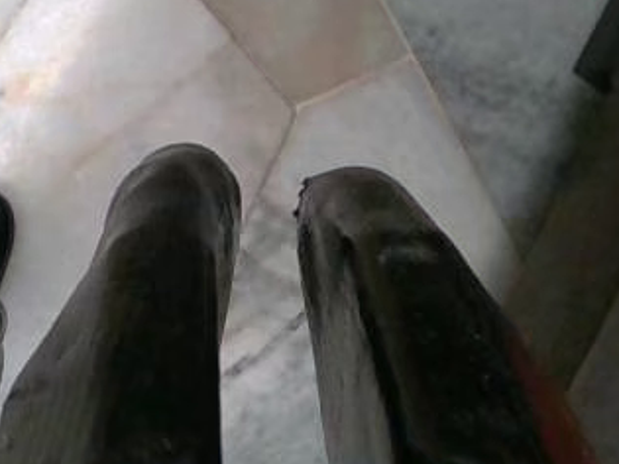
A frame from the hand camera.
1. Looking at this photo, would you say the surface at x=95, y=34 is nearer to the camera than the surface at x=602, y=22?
Yes
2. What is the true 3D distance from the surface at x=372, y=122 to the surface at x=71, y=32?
Between the surface at x=372, y=122 and the surface at x=71, y=32, the distance is 0.273 m.
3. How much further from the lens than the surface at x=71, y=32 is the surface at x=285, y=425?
In this image, the surface at x=285, y=425 is behind the surface at x=71, y=32 by roughly 0.107 m.
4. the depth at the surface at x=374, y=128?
The estimated depth of the surface at x=374, y=128 from the camera is 0.710 m.
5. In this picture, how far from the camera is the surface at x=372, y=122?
The surface at x=372, y=122 has a depth from the camera of 0.708 m.
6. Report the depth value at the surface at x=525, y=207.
As far as I can tell, the surface at x=525, y=207 is 0.762 m from the camera.
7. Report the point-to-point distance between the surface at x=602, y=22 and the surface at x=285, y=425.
The direct distance between the surface at x=602, y=22 and the surface at x=285, y=425 works out to 0.462 m.
